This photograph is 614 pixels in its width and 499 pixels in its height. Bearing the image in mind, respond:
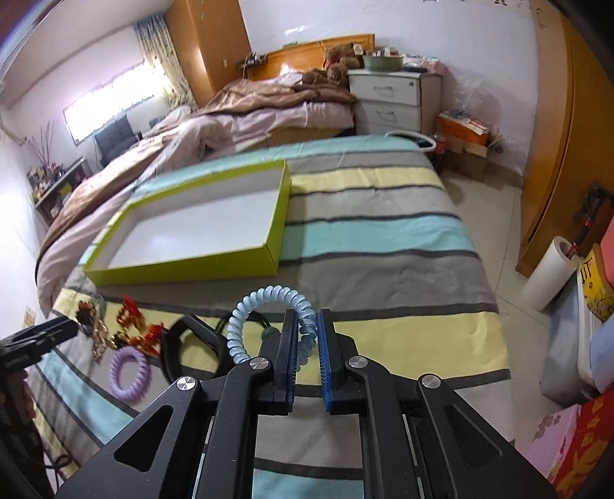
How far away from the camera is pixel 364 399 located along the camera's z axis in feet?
0.198

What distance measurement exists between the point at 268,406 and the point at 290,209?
0.690 feet

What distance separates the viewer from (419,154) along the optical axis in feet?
0.954

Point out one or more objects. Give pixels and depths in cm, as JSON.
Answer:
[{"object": "box", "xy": [184, 265], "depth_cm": 18.0}, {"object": "blue coil", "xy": [269, 299], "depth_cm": 13.5}]

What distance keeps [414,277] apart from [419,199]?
0.343ft

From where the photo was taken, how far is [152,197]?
303mm

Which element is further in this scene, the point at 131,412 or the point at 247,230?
the point at 247,230

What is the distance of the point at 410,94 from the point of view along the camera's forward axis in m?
0.811

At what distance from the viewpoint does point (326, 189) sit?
26.2 centimetres

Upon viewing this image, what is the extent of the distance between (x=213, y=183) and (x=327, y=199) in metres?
0.158

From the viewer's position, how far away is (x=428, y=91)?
2.751 feet

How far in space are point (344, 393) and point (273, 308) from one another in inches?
4.37

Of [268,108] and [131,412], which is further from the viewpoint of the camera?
[268,108]

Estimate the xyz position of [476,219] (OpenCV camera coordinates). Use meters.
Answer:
(0.783, -0.173, 0.861)

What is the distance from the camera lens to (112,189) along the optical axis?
655 mm

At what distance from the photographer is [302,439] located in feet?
0.342

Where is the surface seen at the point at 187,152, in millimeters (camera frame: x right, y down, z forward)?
(-409, -366, 687)

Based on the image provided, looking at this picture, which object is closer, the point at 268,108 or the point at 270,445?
the point at 270,445
